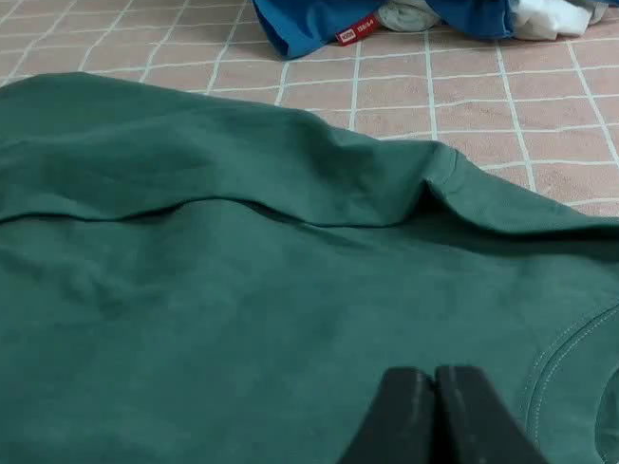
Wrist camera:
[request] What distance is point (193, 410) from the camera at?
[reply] 33.0 cm
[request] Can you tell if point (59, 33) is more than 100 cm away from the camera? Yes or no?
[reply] no
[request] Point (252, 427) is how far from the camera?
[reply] 32.0 cm
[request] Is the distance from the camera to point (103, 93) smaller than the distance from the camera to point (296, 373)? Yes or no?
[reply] no
